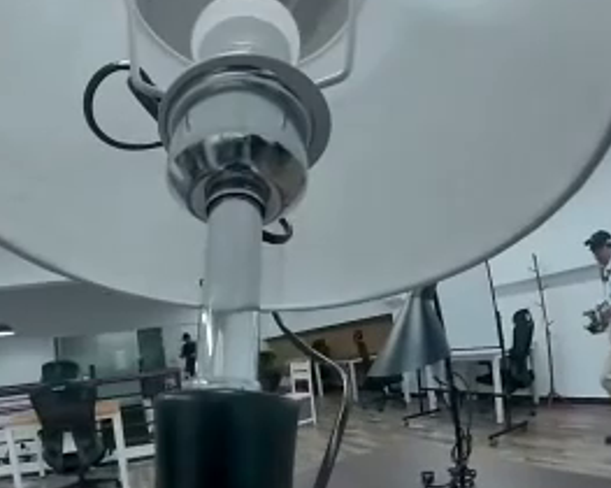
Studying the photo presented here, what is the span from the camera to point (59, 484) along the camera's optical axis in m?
2.135

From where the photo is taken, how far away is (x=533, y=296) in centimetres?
377.4

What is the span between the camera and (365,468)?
766mm

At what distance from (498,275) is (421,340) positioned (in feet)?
13.617

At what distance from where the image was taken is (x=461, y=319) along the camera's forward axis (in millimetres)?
3386

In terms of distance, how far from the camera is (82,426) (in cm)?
195.2

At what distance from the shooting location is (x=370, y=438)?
10.706 ft

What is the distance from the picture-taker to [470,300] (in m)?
3.283

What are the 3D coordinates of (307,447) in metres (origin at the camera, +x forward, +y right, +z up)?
(3.167, 0.090, -2.020)

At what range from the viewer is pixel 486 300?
3.109m

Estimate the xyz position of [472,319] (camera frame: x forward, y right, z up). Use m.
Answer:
(3.250, 1.603, -0.644)

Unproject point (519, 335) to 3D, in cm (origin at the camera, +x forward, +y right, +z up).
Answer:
(350.6, 229.7, -84.5)

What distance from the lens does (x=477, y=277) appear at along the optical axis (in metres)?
3.202
